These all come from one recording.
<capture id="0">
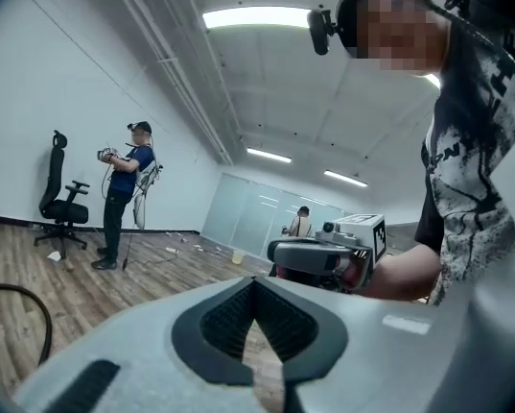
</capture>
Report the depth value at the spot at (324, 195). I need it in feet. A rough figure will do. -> Roughly 16 ft
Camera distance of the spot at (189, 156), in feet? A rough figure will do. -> Roughly 11 ft
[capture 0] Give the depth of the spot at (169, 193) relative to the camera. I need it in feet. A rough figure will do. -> Roughly 10 ft
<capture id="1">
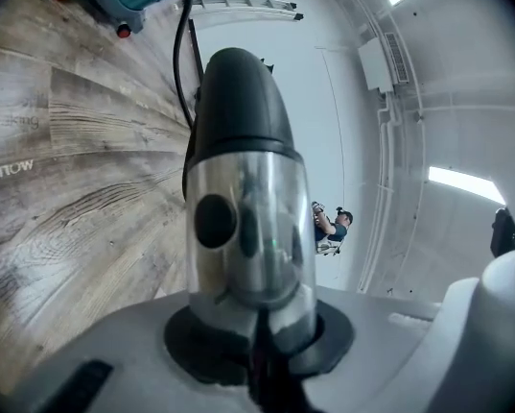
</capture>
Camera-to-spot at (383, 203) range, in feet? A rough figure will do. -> Roughly 7 ft
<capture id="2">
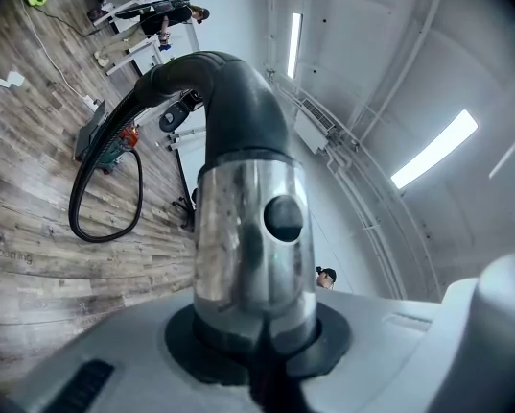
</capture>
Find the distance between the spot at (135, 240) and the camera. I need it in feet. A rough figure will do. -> Roughly 3 ft
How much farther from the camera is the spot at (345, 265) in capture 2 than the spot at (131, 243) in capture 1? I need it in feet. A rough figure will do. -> 7 ft
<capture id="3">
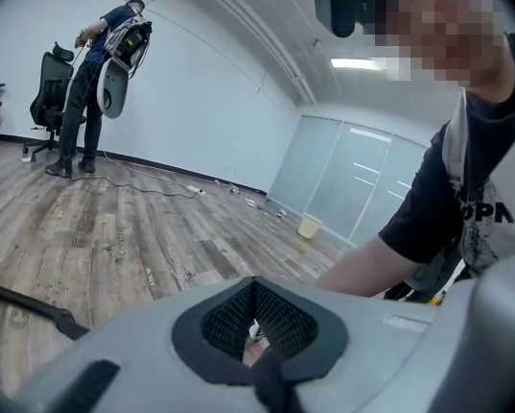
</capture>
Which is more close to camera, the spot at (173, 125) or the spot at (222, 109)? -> The spot at (173, 125)
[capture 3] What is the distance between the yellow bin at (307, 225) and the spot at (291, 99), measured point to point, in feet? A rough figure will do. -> Roughly 11 ft
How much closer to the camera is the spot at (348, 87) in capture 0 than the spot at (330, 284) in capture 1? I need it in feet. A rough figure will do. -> 5 ft
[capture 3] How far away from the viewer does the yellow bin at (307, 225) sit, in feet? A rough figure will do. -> Roughly 6 ft
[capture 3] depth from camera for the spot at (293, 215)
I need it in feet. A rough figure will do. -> Roughly 9 ft
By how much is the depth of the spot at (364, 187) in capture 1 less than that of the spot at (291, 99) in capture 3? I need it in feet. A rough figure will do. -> 2 ft
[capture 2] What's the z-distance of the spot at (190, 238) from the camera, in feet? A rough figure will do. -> Roughly 7 ft
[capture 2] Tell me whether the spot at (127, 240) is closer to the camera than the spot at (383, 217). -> Yes
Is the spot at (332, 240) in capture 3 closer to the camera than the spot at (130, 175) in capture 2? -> No
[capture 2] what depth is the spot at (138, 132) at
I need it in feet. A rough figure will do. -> Roughly 5 ft
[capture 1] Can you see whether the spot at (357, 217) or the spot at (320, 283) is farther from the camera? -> The spot at (320, 283)
